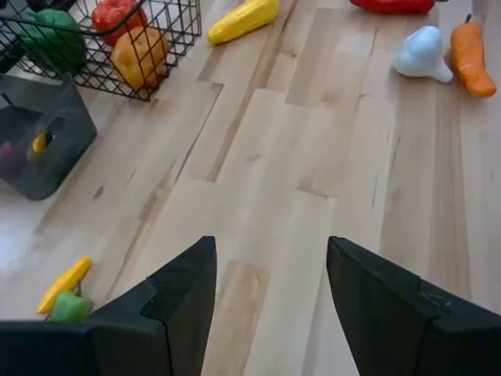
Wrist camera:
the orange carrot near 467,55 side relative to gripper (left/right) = right
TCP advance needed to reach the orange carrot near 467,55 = 0.330 meters
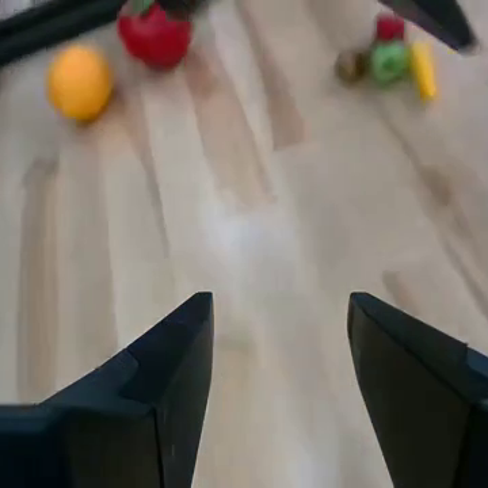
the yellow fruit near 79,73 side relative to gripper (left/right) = left
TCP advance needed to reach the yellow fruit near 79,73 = 0.324 meters
